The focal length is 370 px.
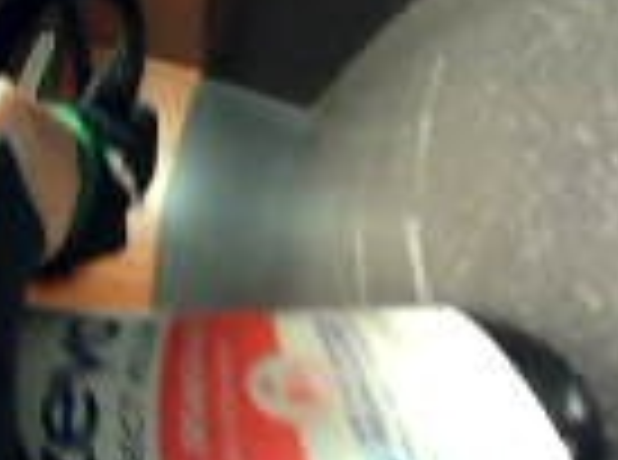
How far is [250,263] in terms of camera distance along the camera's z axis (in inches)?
18.10

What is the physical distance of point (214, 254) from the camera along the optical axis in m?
0.485

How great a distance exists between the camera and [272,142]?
45.0 centimetres

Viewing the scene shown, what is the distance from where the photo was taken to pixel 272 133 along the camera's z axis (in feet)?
1.482
